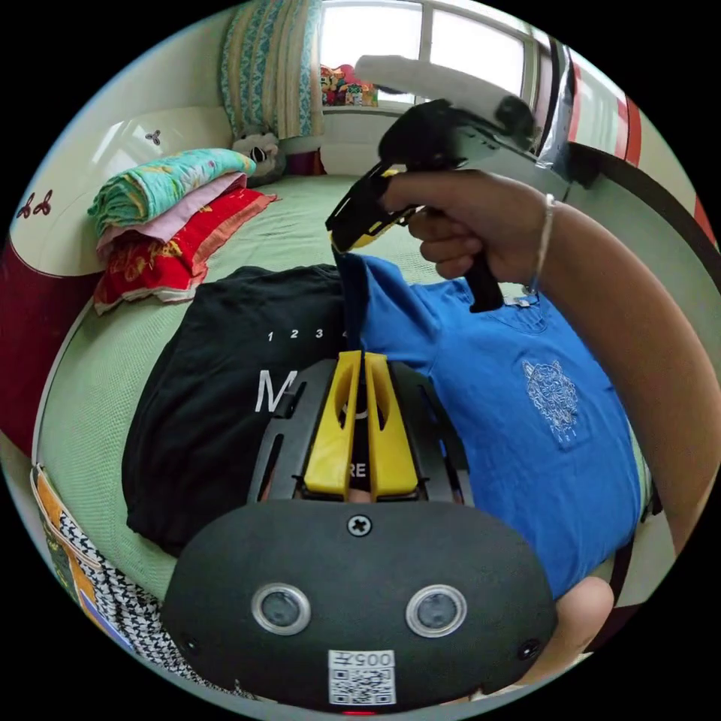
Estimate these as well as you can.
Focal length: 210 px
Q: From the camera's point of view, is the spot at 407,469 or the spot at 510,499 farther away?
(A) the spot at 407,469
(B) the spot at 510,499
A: (B) the spot at 510,499
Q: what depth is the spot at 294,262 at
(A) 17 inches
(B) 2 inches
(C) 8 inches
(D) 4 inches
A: (A) 17 inches
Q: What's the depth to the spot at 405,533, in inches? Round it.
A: 2 inches.
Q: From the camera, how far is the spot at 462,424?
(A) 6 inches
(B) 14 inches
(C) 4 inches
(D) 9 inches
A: (D) 9 inches
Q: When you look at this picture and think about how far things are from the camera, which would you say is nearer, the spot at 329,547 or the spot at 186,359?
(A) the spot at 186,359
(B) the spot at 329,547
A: (B) the spot at 329,547
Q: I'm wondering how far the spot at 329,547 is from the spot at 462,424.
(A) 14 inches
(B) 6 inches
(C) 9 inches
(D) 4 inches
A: (C) 9 inches
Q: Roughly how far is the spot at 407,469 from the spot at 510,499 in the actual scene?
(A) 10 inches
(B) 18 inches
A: (A) 10 inches
